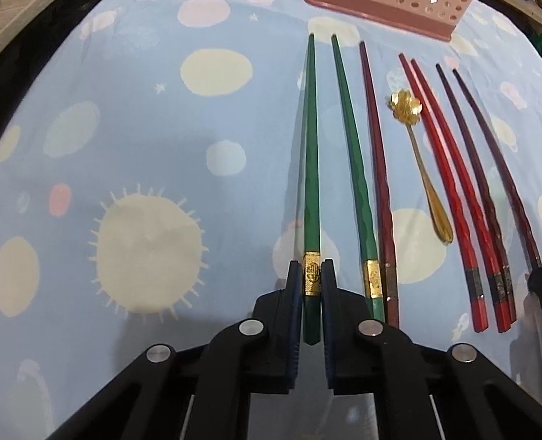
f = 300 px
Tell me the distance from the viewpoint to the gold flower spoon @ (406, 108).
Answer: approx. 19.2 cm
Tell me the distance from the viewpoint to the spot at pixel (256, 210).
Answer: approx. 16.1 cm
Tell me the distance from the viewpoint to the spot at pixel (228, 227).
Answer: approx. 15.6 cm
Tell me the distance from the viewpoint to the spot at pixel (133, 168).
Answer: approx. 16.3 cm
